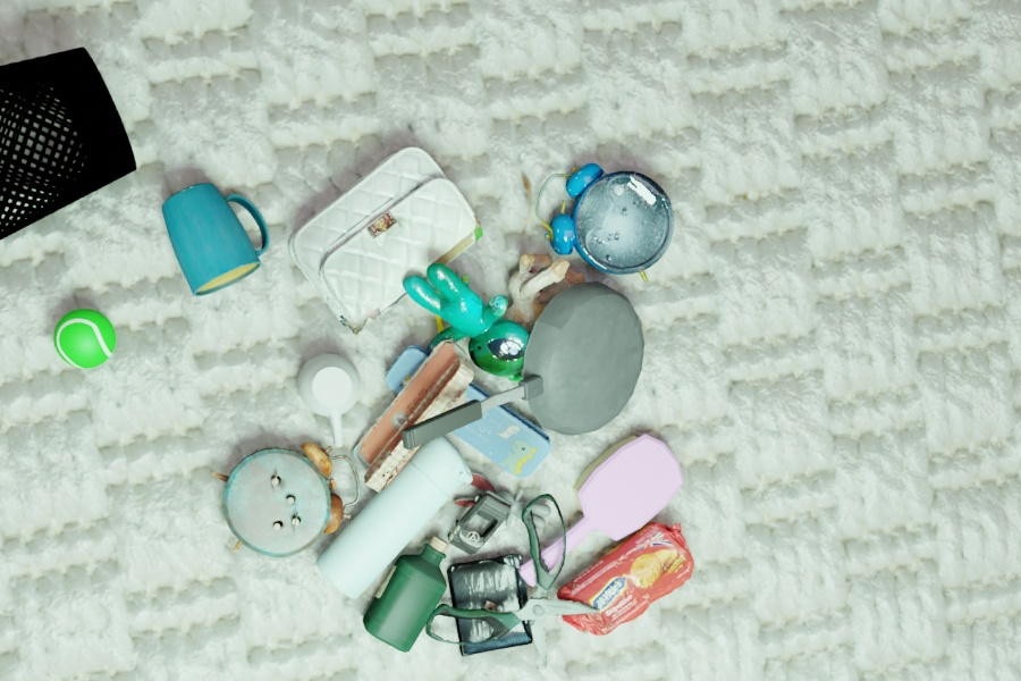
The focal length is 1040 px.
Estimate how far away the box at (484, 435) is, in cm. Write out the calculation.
Edges: (397, 357), (541, 463)
True size across the line of sight ~ 20.5 cm
Apparent size = sqrt((541 - 397)**2 + (463 - 357)**2) = 179 px
Distance from the camera = focal length * true size / apparent size = 1040 * 20.5 / 179 = 119.1 cm
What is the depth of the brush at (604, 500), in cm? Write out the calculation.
Edges: (546, 562), (672, 452)
True size across the line of sight ~ 19.9 cm
Apparent size = sqrt((672 - 546)**2 + (562 - 452)**2) = 167 px
Distance from the camera = focal length * true size / apparent size = 1040 * 19.9 / 167 = 123.9 cm
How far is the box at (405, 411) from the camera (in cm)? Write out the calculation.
Edges: (469, 359), (365, 482)
True size across the line of sight ~ 18.0 cm
Apparent size = sqrt((469 - 365)**2 + (482 - 359)**2) = 161 px
Distance from the camera = focal length * true size / apparent size = 1040 * 18.0 / 161 = 116.3 cm
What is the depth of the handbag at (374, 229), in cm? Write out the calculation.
Edges: (317, 290), (455, 183)
True size across the line of sight ~ 19.5 cm
Apparent size = sqrt((455 - 317)**2 + (290 - 183)**2) = 175 px
Distance from the camera = focal length * true size / apparent size = 1040 * 19.5 / 175 = 115.9 cm
